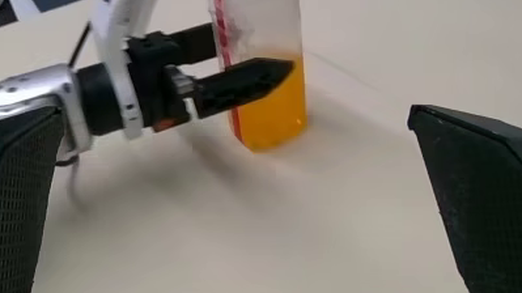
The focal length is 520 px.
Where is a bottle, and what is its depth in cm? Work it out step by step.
Position in the image: (254, 0)
Edges: (217, 44), (300, 34)
Span in the image = sqrt((300 - 217)**2 + (44 - 34)**2) = 84 px
Actual span ~ 5.8 cm
Distance from the camera = focal length * actual span / span in the image = 520 * 5.8 / 84 = 35.9 cm
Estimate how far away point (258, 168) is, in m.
0.370
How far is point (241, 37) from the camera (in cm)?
35.3
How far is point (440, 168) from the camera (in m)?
0.093
